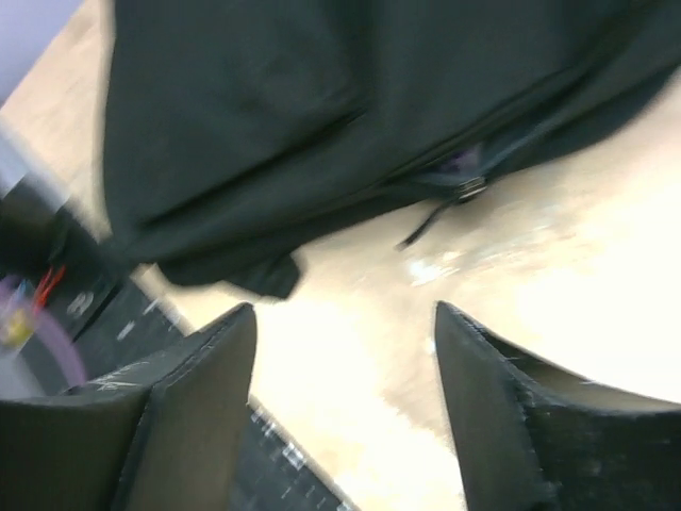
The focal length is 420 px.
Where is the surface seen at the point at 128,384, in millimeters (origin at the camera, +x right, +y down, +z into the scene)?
(-39, 21, 73)

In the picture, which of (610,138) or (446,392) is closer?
(446,392)

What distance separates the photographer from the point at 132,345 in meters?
0.332

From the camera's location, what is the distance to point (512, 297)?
0.811 feet

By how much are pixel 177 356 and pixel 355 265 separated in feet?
0.652

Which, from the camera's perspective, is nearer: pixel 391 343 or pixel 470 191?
pixel 470 191

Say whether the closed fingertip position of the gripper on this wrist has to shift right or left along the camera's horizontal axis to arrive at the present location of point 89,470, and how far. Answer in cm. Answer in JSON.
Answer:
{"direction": "left", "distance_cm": 3.1}

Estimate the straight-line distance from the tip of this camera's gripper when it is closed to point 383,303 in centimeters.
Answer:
12.7

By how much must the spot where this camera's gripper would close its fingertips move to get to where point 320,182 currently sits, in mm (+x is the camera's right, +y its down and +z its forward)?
(-14, -62, 82)

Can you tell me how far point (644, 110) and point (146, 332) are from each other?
1.232 feet

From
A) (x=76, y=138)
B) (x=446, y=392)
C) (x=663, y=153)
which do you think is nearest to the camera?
(x=446, y=392)

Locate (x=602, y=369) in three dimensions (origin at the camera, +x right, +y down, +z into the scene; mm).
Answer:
(136, 58, 222)

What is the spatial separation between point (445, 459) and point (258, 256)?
182 millimetres

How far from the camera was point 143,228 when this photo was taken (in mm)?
286

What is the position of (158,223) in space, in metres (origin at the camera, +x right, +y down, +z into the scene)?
(-0.129, -0.027, 0.282)

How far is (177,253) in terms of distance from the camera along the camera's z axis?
286 mm

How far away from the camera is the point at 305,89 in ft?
0.728

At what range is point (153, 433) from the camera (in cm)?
6.2

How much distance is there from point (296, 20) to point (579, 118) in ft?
0.526

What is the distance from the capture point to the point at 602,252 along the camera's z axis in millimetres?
237

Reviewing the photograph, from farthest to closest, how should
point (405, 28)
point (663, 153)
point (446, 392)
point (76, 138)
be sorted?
point (76, 138), point (663, 153), point (405, 28), point (446, 392)

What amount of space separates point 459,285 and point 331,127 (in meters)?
0.122

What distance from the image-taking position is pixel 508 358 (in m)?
0.092

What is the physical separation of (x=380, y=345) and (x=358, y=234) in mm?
78

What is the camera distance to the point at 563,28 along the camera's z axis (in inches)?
7.07

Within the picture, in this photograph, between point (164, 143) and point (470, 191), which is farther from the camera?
point (164, 143)

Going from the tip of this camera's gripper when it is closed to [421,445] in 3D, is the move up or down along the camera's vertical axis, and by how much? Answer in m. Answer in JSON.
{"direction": "down", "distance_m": 0.089}
